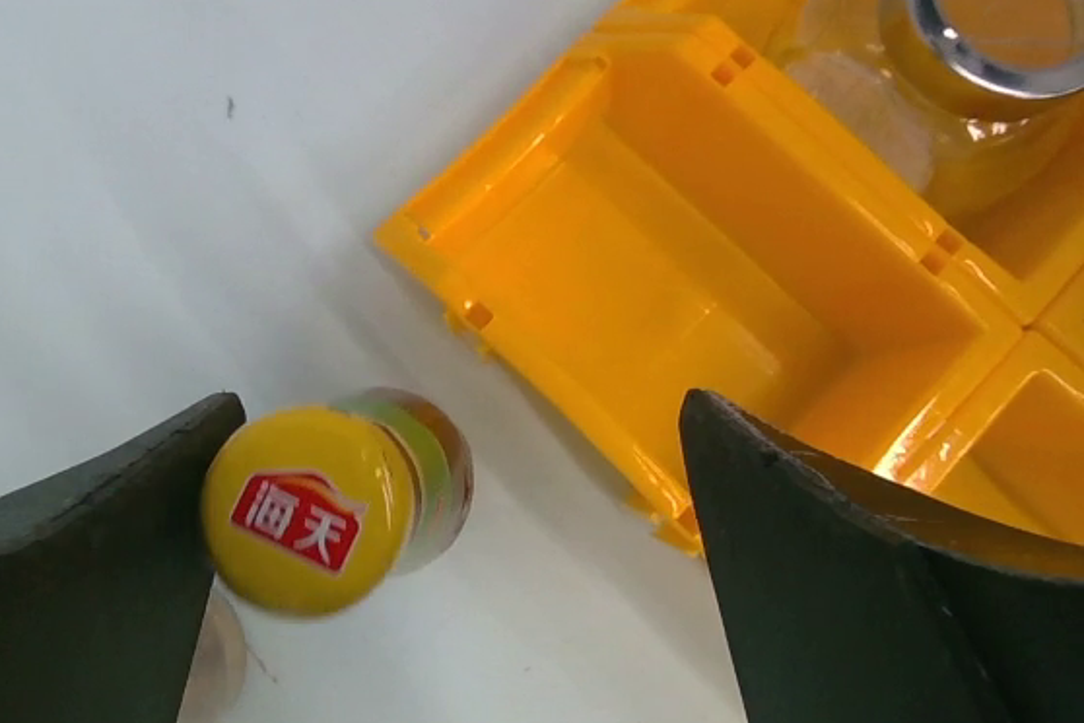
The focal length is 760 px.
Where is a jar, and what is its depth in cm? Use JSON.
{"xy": [335, 496], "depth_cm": 11.3}
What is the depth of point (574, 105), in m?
0.282
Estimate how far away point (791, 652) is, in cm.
9.8
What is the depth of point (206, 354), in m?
0.310
